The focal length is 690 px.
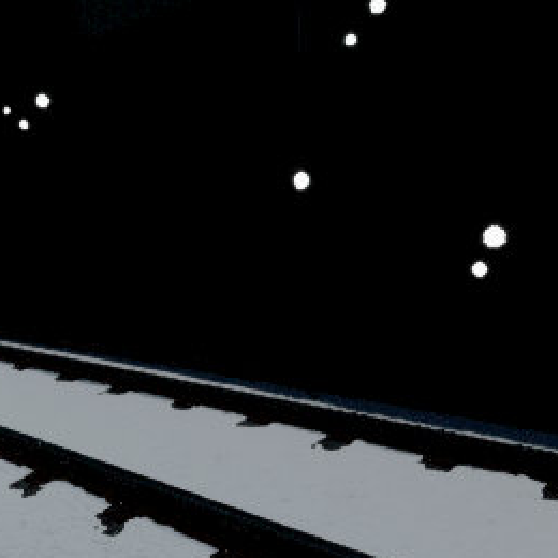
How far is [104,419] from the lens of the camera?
19.6ft

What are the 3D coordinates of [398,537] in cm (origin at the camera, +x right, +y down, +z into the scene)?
(61, 136, 357)

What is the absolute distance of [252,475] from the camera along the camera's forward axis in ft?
15.0

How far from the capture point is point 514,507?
4062 mm

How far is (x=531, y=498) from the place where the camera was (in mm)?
4140

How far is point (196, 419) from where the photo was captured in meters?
5.98

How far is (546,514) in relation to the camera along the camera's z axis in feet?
13.0

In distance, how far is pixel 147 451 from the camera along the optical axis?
498 cm

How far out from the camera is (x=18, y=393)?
6857 millimetres

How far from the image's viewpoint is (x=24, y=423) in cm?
566
